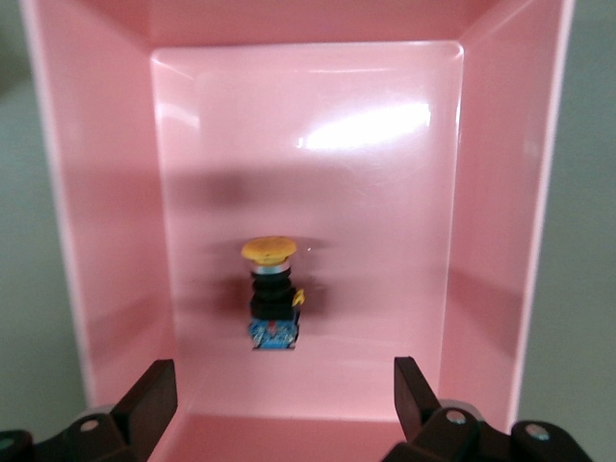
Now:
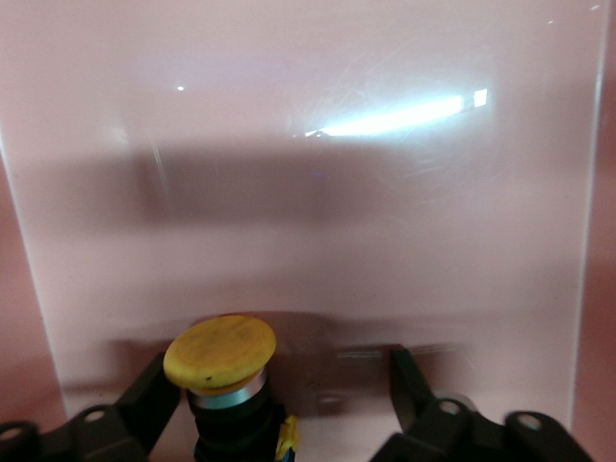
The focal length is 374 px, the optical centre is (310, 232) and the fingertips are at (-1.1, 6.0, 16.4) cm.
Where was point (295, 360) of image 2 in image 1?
[303, 264]
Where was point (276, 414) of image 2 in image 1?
[292, 288]
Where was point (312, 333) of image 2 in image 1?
[312, 250]
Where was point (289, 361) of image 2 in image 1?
[300, 264]
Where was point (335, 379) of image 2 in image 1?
[323, 277]
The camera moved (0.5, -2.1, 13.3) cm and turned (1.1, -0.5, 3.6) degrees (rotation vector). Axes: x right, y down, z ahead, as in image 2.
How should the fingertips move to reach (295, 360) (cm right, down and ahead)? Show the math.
In image 1: (303, 264)
Lens distortion: small
With the camera's turn undone = (303, 264) rotated by (-1.1, 0.5, -3.6) degrees = (309, 272)
Shift in y = 272 - 360 = -88 px
Pixels from centre = 272 - 232 = 40 px
Depth = (focal length * move down - pixels from centre * move ahead) / shift = (374 * (-2.1) - 40 * 13.3) / (-88) = (-785.4 - 532) / (-88) = -1317.4 / (-88) = 15.0 cm
Right of the camera = (x - centre x) * depth / focal length = (295 - 310) * 15.0 / 374 = -0.6 cm
Down from the camera = (y - centre y) * depth / focal length = (360 - 232) * 15.0 / 374 = 5.1 cm
From the fingertips = (right, down, depth) - fingertips = (-0.6, 5.1, 15.0) - (-1.1, 6.0, 16.4) = (0.5, -0.9, -1.4) cm
Would closing now pinch that exact spot? yes
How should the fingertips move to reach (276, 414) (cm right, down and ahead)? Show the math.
In image 1: (292, 288)
Lens distortion: small
With the camera's turn undone = (292, 288) rotated by (-1.1, 0.5, -3.6) degrees = (299, 296)
Shift in y = 296 - 414 = -118 px
Pixels from centre = 296 - 232 = 64 px
Depth = (focal length * move down - pixels from centre * move ahead) / shift = (374 * (-2.1) - 64 * 13.3) / (-118) = (-785.4 - 851.2) / (-118) = -1636.6 / (-118) = 13.9 cm
Right of the camera = (x - centre x) * depth / focal length = (276 - 310) * 13.9 / 374 = -1.3 cm
Down from the camera = (y - centre y) * depth / focal length = (414 - 232) * 13.9 / 374 = 6.8 cm
From the fingertips = (right, down, depth) - fingertips = (-1.3, 6.8, 13.9) - (-1.1, 6.0, 16.4) = (-0.2, 0.8, -2.5) cm
Would closing now pinch that exact spot? maybe
